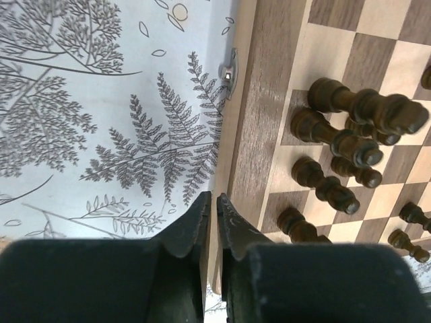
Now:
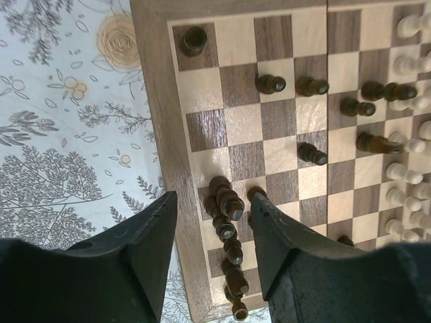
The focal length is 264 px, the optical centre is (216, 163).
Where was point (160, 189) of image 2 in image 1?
[220, 85]
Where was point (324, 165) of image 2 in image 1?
out of view
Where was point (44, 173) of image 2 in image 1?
out of view
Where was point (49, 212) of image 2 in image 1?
[12, 75]
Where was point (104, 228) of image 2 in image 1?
[112, 131]
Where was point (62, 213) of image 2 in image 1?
[40, 85]
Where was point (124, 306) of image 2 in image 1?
on the gripper
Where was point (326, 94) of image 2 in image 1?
out of view
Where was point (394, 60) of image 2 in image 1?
out of view
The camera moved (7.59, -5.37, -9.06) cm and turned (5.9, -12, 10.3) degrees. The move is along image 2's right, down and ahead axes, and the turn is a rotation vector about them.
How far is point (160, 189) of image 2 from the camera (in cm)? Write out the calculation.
Same point in image 1: (220, 85)
Lens distortion: small
Corrected for the turn = (220, 85) rotated by (-5.9, 12, -10.3) degrees = (264, 108)
Shift in x = 264 - 160 = 104 px
Pixels from centre = 264 - 216 = 48 px
Depth = (focal length * move right - pixels from centre * move ahead) / shift = (264 * 7.59 - 48 * (-9.06)) / 104 = (2003.76 - (-434.88)) / 104 = 2438.64 / 104 = 23.4 cm
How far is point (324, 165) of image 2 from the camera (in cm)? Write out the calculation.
Same point in image 1: out of view, so can't triangulate
Depth by eye: about 23.5 cm
